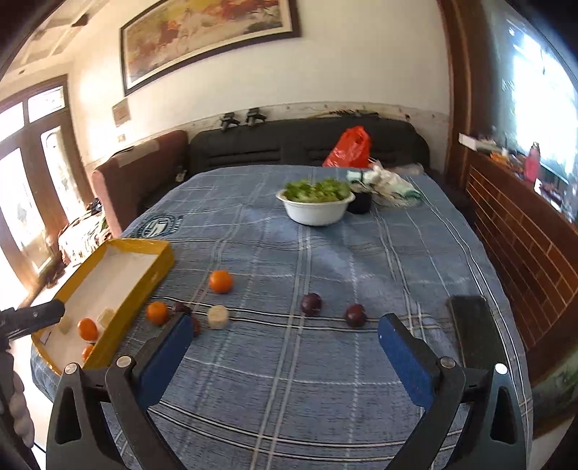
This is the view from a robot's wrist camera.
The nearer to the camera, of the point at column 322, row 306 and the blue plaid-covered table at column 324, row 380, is the blue plaid-covered table at column 324, row 380.
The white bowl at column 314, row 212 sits 15.3in from the camera.
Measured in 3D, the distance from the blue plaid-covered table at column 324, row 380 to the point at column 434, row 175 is 61.0in.
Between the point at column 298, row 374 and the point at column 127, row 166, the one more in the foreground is the point at column 298, row 374.
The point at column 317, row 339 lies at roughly 9.8in from the camera.
